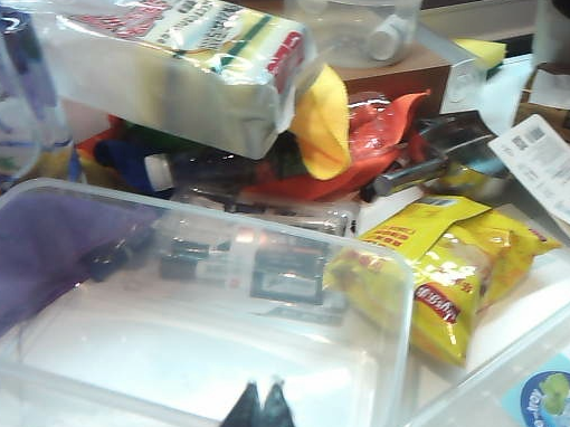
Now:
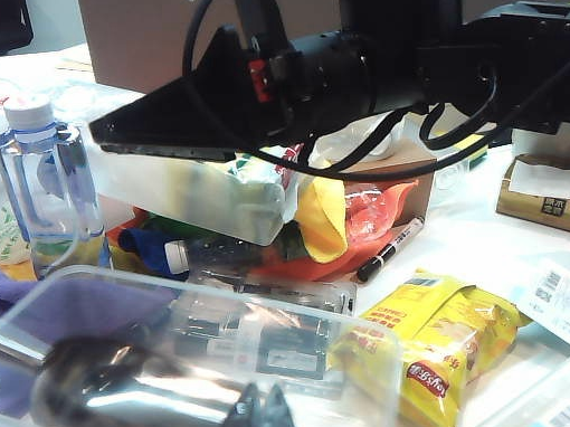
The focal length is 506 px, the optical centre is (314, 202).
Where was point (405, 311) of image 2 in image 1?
[413, 227]
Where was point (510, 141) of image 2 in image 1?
[530, 50]
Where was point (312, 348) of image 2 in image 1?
[311, 272]
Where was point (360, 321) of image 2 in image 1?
[363, 244]
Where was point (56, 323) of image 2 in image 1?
[23, 243]
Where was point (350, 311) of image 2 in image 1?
[352, 233]
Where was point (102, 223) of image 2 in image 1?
[68, 131]
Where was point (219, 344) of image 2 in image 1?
[209, 268]
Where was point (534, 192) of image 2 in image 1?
[557, 105]
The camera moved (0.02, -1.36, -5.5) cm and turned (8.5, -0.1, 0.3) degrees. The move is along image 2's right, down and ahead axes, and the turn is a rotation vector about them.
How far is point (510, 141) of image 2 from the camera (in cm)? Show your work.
Match in image 1: (530, 50)
Lens distortion: small
Corrected for the turn = (530, 50) rotated by (-8.5, 0.1, -0.3) degrees = (523, 128)
Disparity in x = 523 - 510 = 13 px
Pixels from centre = 523 - 314 = 209 px
Depth = (focal length * move right - pixels from centre * move ahead) / disparity = (506 * 0.02 - 209 * (-5.5)) / 13 = (10.12 - (-1149.5)) / 13 = 1159.62 / 13 = 89.2 cm
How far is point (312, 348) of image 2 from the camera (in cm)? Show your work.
Match in image 1: (311, 272)
Lens distortion: small
Corrected for the turn = (311, 272) rotated by (-8.5, 0.1, -0.3) degrees = (312, 351)
Disparity in y = 351 - 348 = 3 px, too small to triangulate
Depth ~ 40.5 cm
